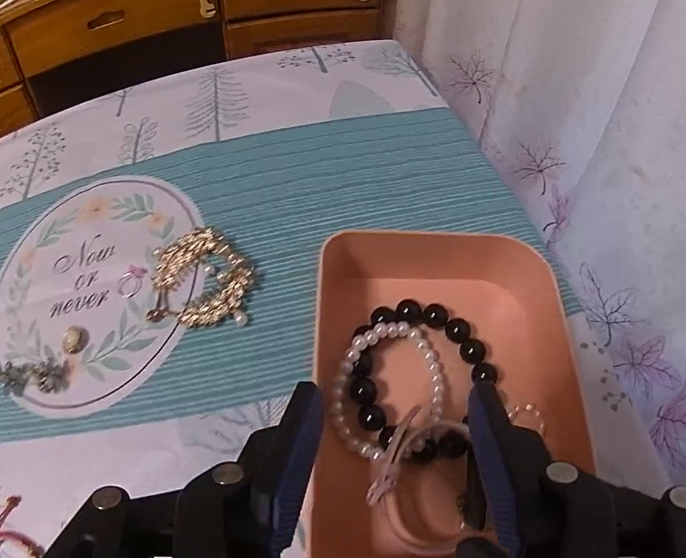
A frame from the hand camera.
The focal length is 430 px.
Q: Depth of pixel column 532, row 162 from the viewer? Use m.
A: Around 0.511 meters.
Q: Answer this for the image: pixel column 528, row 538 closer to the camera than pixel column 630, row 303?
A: yes
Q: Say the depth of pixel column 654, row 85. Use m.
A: I'd say 0.232 meters.
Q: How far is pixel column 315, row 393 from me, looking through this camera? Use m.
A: I'd say 0.114 meters.
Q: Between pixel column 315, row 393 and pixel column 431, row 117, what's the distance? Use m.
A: Straight line: 0.321 meters.
